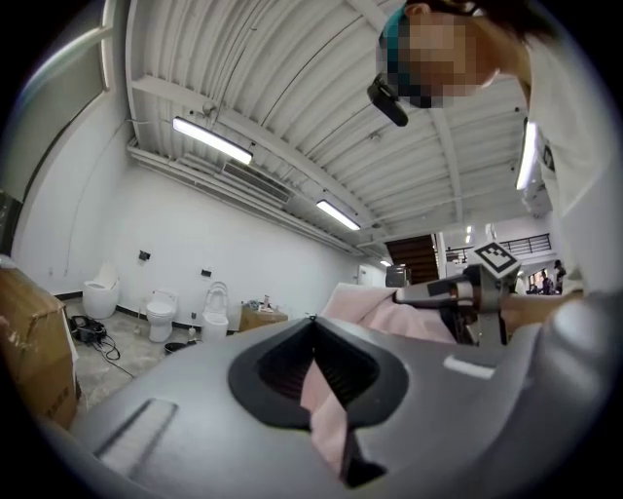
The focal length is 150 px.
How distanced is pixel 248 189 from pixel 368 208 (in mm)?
2341

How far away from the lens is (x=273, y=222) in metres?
3.19

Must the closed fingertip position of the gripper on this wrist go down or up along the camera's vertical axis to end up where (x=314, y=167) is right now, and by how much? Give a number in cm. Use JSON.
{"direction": "up", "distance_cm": 123.5}

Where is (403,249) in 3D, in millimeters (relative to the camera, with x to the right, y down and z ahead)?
(2520, 70, 3814)

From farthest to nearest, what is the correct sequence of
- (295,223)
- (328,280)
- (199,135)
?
(328,280) → (295,223) → (199,135)

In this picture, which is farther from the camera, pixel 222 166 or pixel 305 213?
pixel 305 213

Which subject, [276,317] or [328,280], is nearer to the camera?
[276,317]

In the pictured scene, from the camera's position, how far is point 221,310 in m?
2.05

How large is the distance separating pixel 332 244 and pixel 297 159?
2731 millimetres

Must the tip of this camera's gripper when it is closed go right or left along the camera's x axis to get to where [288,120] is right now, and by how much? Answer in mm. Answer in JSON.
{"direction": "left", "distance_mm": 324}

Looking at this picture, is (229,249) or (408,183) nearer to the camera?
(408,183)

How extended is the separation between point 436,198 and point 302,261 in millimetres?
3184

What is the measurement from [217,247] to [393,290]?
2.92 metres

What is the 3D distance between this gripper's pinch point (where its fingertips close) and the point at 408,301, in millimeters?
151

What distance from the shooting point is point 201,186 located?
7.260 ft

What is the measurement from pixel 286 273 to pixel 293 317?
105.2 centimetres

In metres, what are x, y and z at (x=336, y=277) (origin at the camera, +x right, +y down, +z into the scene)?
(0.640, 0.906, 4.365)

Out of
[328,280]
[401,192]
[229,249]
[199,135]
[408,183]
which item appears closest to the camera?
[199,135]

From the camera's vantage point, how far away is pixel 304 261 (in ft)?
12.03

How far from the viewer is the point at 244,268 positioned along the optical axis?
269.1cm

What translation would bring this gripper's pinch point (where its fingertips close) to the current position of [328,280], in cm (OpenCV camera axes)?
(37.3, 88.6, 401.5)

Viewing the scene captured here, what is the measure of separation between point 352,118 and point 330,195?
147.8cm

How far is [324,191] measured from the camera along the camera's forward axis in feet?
8.49

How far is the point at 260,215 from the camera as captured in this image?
295.1 cm

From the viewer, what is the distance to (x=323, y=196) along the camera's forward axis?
2731 millimetres

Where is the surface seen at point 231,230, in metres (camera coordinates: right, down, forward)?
(-1.638, -0.333, 2.610)

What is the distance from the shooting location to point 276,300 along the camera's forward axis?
302.5cm
